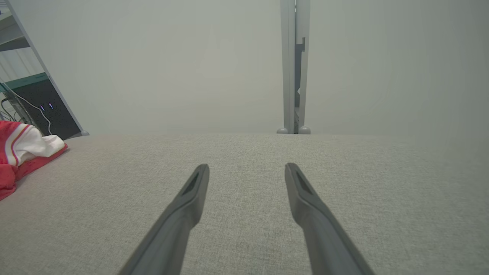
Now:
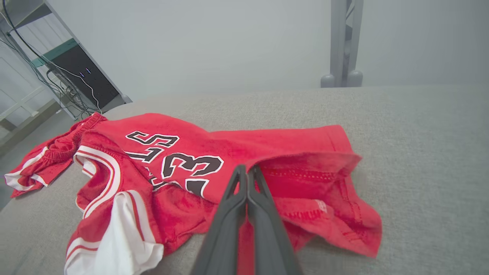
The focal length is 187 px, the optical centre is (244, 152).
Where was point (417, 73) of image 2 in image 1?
[352, 132]
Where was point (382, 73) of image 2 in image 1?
[325, 130]
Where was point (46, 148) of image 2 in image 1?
out of view
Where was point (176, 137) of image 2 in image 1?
moved
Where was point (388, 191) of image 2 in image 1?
hidden
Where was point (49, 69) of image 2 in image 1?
[6, 98]
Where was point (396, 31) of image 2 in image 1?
[332, 98]
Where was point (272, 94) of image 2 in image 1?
[231, 134]
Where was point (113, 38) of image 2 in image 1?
[86, 76]
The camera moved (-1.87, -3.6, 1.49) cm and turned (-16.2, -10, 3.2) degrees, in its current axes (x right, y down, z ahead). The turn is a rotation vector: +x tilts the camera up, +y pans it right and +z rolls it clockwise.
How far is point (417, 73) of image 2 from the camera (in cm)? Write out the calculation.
Match in image 1: (352, 132)
Lens distortion: too large to triangulate
Estimated depth ≈ 46.5 cm
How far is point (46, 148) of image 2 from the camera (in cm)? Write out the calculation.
Match in image 1: out of view, so can't triangulate
Estimated depth ≈ 31.4 cm
